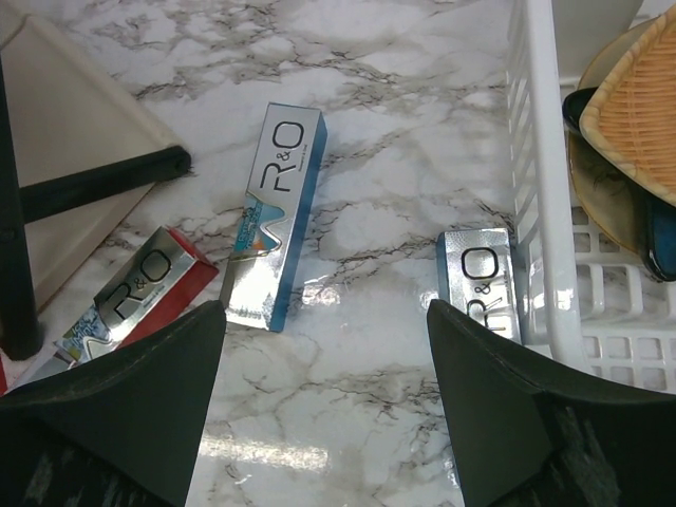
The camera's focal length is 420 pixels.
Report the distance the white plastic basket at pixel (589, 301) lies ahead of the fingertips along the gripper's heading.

0.075 meters.

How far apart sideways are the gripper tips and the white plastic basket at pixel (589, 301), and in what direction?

0.178 meters to the right.

